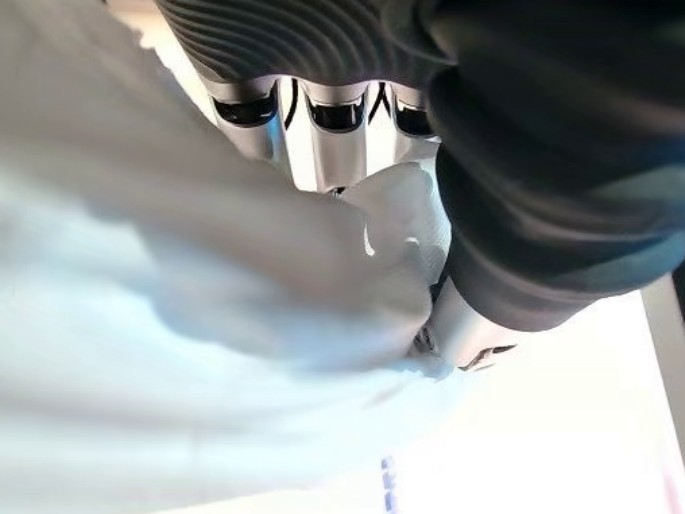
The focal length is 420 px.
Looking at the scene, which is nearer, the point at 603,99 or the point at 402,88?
the point at 603,99

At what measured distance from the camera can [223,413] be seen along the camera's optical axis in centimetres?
9.9

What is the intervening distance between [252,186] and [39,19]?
0.059 m

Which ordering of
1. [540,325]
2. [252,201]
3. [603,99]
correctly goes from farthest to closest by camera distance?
[252,201], [540,325], [603,99]

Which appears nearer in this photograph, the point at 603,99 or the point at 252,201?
the point at 603,99

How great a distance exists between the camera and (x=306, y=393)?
0.326 ft

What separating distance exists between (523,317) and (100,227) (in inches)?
3.37

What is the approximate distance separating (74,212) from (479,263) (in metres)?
0.080

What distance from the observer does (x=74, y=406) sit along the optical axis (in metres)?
0.091

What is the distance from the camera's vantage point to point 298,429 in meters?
0.104

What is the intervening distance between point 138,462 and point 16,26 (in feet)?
0.328

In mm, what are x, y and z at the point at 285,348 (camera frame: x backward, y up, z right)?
(-94, -21, -13)

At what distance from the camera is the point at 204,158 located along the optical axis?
3.92 inches

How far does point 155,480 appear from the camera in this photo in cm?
10.1

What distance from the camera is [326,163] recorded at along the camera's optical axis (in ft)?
0.478

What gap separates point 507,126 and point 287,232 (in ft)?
0.180

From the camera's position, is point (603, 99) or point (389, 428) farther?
point (389, 428)

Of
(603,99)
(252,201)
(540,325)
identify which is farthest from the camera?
(252,201)

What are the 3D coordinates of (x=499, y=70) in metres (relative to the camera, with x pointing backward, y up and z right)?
(-0.052, 0.022, 0.019)

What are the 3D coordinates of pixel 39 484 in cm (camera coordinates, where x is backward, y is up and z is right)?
(-9.4, -5.2, -6.9)

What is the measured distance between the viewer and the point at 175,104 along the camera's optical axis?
0.353ft

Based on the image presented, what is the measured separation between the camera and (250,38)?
0.273ft

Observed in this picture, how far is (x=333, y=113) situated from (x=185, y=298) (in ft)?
0.223
